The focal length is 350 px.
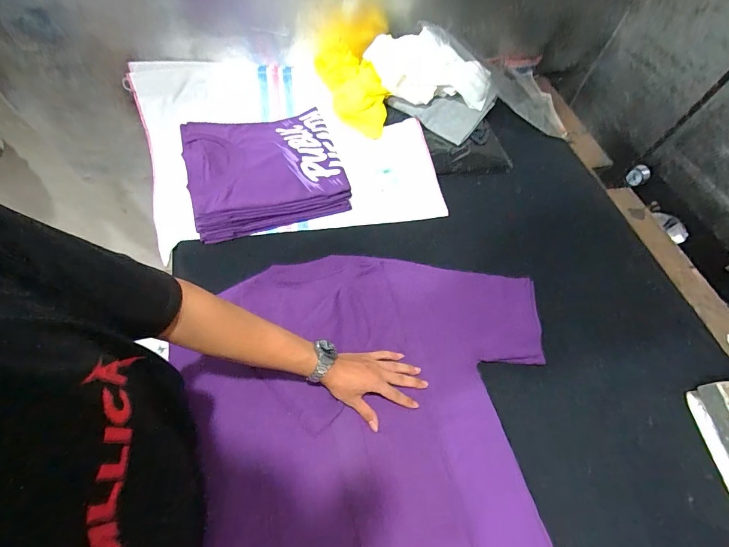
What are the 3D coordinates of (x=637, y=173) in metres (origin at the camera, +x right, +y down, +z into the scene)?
(0.774, -0.283, 0.993)

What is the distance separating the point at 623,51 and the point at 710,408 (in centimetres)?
105.3

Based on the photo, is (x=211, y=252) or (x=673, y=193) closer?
(x=211, y=252)

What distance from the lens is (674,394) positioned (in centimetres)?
64.8

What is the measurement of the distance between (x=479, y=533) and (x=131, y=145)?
120.0cm

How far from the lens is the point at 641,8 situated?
3.405 ft

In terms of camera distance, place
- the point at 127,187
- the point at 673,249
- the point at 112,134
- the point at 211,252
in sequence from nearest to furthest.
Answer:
1. the point at 211,252
2. the point at 673,249
3. the point at 112,134
4. the point at 127,187

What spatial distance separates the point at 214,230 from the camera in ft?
2.311

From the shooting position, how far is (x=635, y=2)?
1.041 meters

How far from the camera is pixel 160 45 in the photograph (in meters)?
0.820

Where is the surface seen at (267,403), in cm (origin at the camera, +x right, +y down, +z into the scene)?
(-16.3, 21.8, 58.6)

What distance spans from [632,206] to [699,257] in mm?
278

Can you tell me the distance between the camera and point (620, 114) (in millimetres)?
1083

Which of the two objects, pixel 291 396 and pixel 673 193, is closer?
pixel 291 396

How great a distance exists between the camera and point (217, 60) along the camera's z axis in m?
0.858

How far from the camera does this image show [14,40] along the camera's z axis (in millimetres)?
741

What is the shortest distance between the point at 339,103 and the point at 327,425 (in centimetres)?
79.9

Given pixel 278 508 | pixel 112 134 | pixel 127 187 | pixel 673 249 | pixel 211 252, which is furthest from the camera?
pixel 127 187

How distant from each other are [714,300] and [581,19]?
89.6 centimetres

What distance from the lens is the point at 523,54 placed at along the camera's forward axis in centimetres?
109.0

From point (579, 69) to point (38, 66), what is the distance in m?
1.539

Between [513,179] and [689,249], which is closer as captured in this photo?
[513,179]

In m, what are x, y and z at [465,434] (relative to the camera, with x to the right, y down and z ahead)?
(0.167, 0.267, 0.578)
